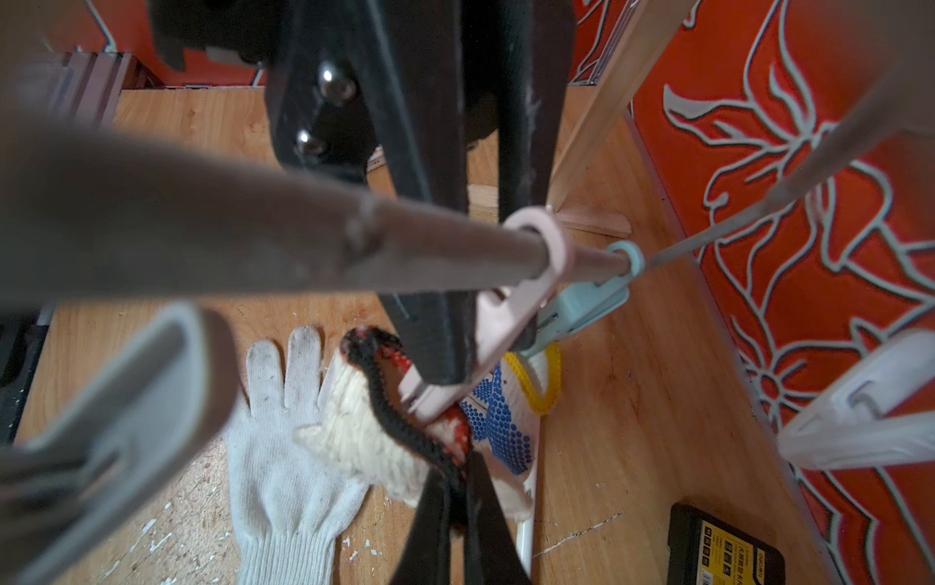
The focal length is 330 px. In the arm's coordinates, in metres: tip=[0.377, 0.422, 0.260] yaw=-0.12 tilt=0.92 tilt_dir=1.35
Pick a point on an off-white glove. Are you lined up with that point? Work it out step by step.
Off-white glove: at (364, 435)
Where the gripper would land if lowered vertically: (425, 461)
Offset right in the picture ≈ -0.027 m
Offset up in the picture ≈ 0.008 m
Picture right, in the arm's axes = (cos(yaw), sin(yaw)) = (cos(-0.12), sin(-0.12)) = (0.993, -0.120)
Picture up, in the arm's axes = (-sin(yaw), cos(yaw)) = (0.120, 0.993)
Move = offset right * picture right + offset up * picture up = -0.027 * (0.993, -0.120) + 0.008 * (0.120, 0.993) = (-0.026, 0.011) m
New position = tip + move = (0.377, 0.422) + (-0.026, 0.011) = (0.351, 0.433) m
Distance to move = sqrt((-0.026)^2 + 0.011^2) = 0.028 m
Lined up (within 0.02 m)? 0.028 >= 0.02, so no
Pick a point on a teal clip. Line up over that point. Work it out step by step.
Teal clip: at (582, 304)
Where the gripper would land if lowered vertically: (425, 461)
Offset right in the picture ≈ 0.052 m
Offset up in the picture ≈ 0.056 m
Picture right, in the arm's axes = (cos(yaw), sin(yaw)) = (cos(-0.12), sin(-0.12)) = (0.993, -0.120)
Picture up, in the arm's axes = (-sin(yaw), cos(yaw)) = (0.120, 0.993)
Move = offset right * picture right + offset up * picture up = 0.052 * (0.993, -0.120) + 0.056 * (0.120, 0.993) = (0.058, 0.049) m
New position = tip + move = (0.377, 0.422) + (0.058, 0.049) = (0.435, 0.471) m
Distance to move = sqrt(0.058^2 + 0.049^2) = 0.076 m
Lined up to begin with (within 0.02 m)? 0.076 >= 0.02, so no
